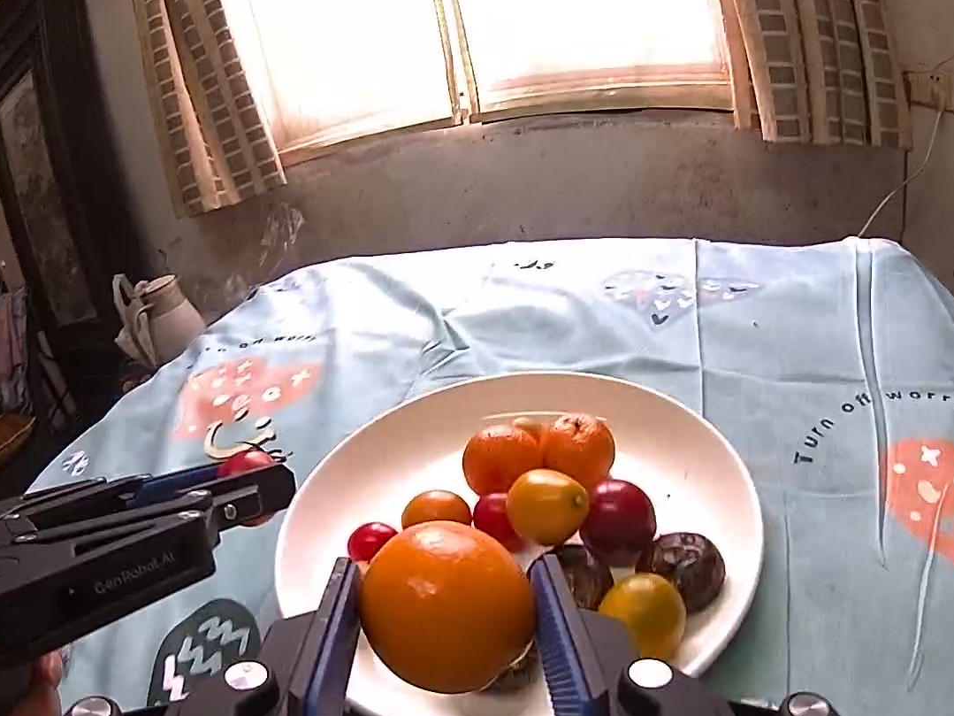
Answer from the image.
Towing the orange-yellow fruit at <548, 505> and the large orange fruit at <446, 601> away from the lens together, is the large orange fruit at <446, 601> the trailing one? yes
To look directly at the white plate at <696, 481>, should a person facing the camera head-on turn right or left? left
